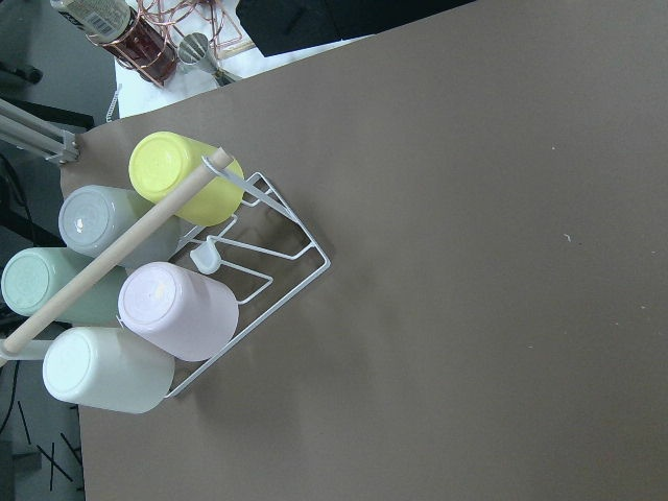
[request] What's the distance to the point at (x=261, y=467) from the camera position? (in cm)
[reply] Maybe 48.1 centimetres.
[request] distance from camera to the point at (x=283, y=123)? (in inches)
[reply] The camera is 21.2 inches from the point at (x=283, y=123).
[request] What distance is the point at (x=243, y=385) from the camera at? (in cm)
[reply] The depth is 50.0 centimetres.
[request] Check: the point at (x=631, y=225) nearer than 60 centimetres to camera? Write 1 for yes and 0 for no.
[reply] 1
